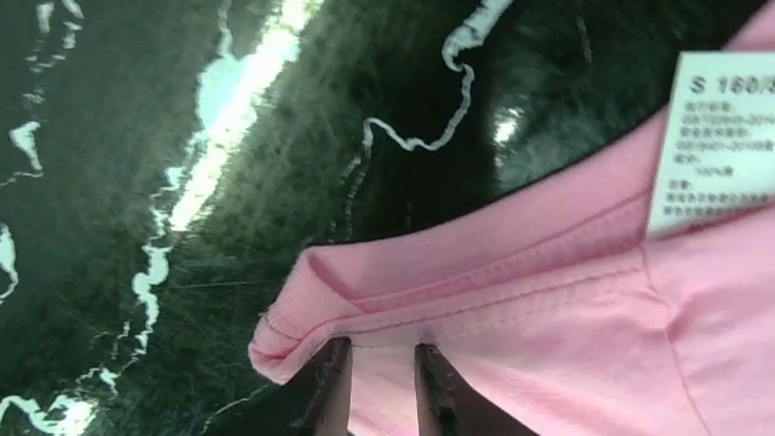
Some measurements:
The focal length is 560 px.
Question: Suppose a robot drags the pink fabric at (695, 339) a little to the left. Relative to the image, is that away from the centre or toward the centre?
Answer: toward the centre

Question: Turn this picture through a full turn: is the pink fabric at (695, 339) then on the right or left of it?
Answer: right

